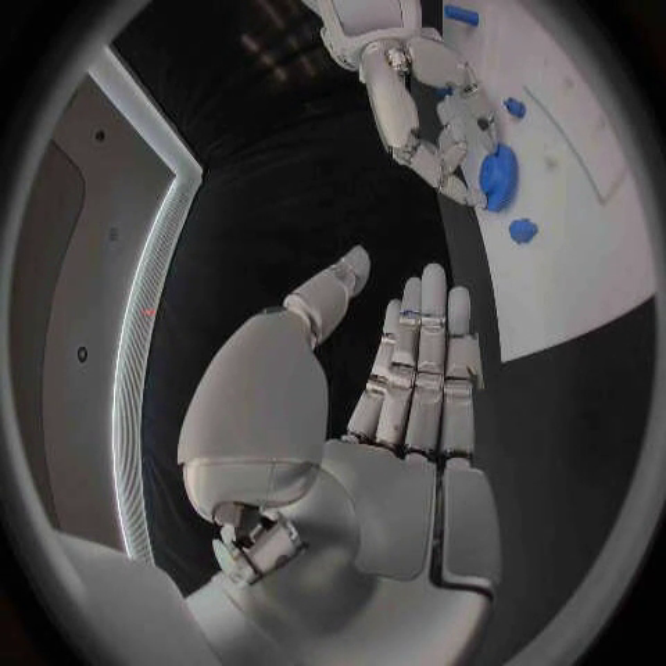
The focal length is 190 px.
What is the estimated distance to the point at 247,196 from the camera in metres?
1.019

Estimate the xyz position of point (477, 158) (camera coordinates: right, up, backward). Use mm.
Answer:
(196, 194, -170)

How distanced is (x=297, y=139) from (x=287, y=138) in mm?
109

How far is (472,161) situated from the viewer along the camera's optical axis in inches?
7.34

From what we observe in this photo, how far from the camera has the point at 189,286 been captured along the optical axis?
3.390 ft

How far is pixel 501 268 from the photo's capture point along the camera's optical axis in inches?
6.41

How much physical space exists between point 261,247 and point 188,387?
77.2 cm

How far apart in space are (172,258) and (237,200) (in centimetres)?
75.3

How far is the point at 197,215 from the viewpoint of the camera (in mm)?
1208

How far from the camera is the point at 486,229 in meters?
0.182

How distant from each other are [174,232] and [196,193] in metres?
0.429

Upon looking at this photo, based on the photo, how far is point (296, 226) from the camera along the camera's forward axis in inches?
32.93

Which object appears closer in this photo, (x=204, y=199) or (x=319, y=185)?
(x=319, y=185)

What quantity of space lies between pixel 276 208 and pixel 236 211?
0.354 meters

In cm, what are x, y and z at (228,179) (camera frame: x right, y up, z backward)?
(-85.3, 98.6, -116.2)

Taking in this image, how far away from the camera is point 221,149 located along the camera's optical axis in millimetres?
1176

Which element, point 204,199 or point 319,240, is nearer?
point 319,240

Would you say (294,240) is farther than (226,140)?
No

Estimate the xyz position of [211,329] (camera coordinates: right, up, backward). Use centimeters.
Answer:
(-67.0, 2.0, -89.1)

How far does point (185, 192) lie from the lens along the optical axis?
119.8 centimetres

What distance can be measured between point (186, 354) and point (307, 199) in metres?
0.998
